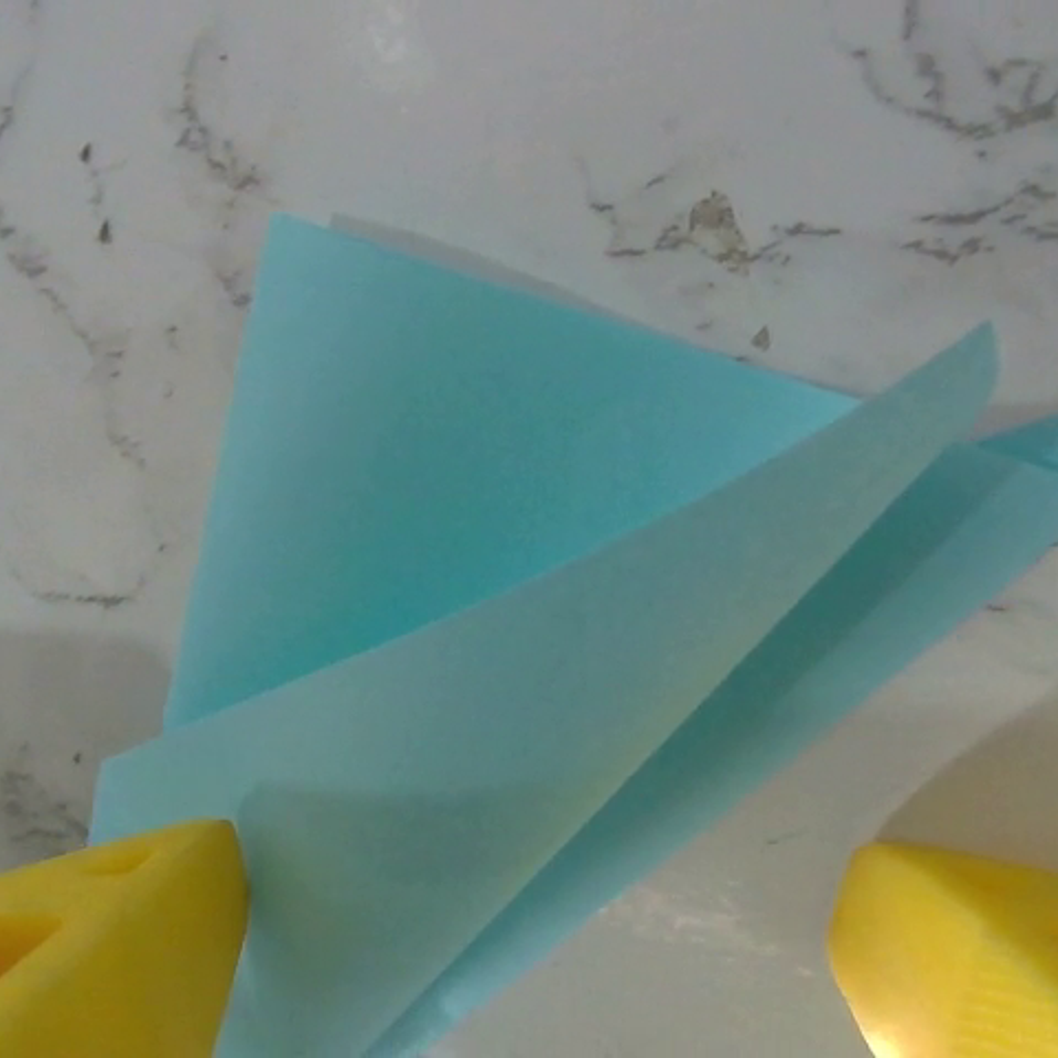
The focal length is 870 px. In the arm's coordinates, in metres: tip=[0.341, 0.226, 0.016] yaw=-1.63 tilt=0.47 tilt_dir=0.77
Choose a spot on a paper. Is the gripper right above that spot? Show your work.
Paper: pixel (547, 567)
Going straight down, the gripper lands at: (556, 871)
Gap right in the picture ≈ -0.002 m
Gap up in the picture ≈ 0.033 m
Picture right, in the arm's axes = (cos(yaw), sin(yaw)) = (cos(-1.63), sin(-1.63)) = (-0.059, -0.998)
Picture up, in the arm's axes = (-sin(yaw), cos(yaw)) = (0.998, -0.059)
Move = gap right × picture right + gap up × picture up = -0.002 × (-0.059, -0.998) + 0.033 × (0.998, -0.059) = (0.033, 0.000) m
Goal = tip + move = (0.341, 0.226) + (0.033, 0.000) = (0.374, 0.226) m
Distance to move = √(0.033² + 0.000²) = 0.033 m
Lined up (within 0.02 m)? 0.033 ≥ 0.02, so no
